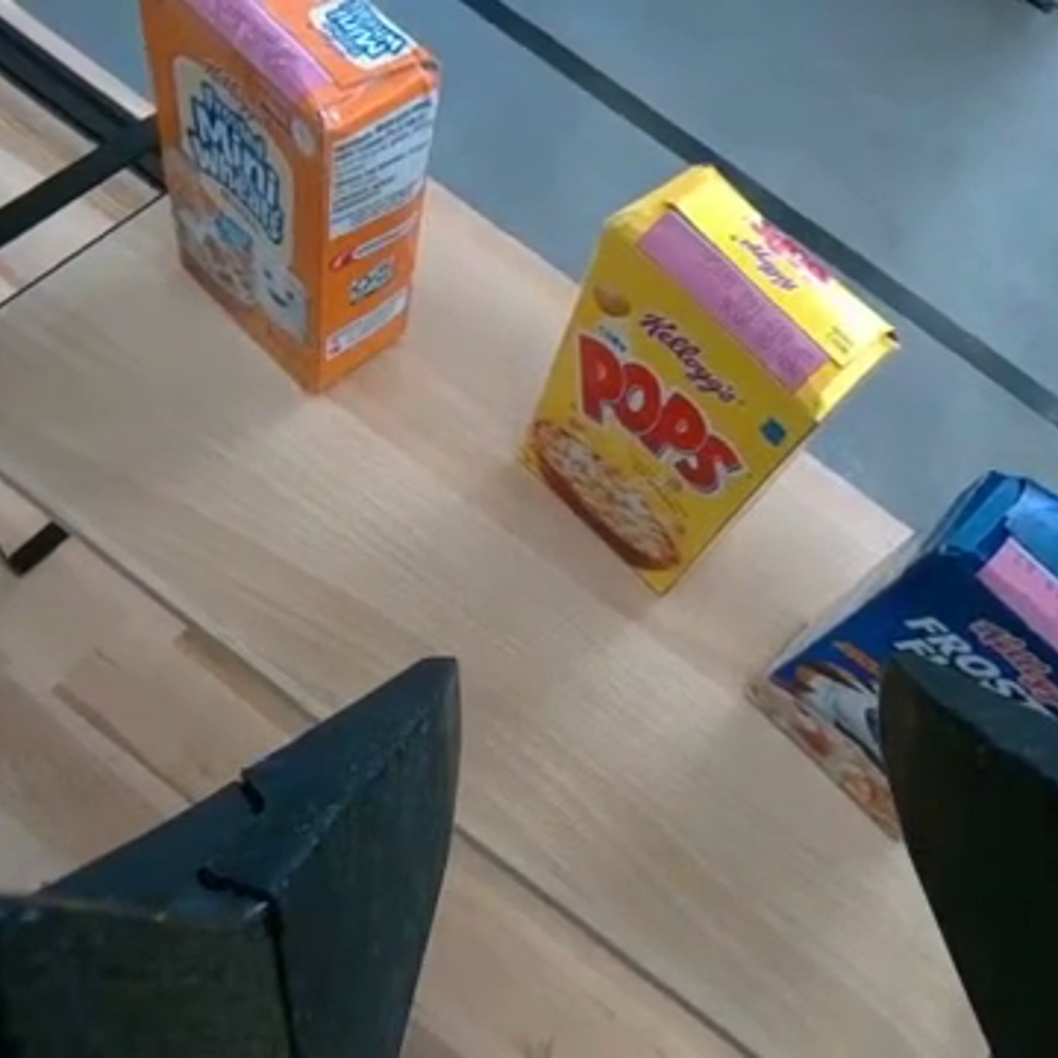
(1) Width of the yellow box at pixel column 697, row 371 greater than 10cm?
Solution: No
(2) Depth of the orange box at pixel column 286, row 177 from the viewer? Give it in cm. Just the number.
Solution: 25.4
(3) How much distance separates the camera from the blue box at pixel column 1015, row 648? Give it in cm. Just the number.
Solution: 22.6
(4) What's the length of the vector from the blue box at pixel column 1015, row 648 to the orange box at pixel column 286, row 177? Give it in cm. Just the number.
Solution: 22.1
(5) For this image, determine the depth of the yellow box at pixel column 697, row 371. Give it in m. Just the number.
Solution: 0.251
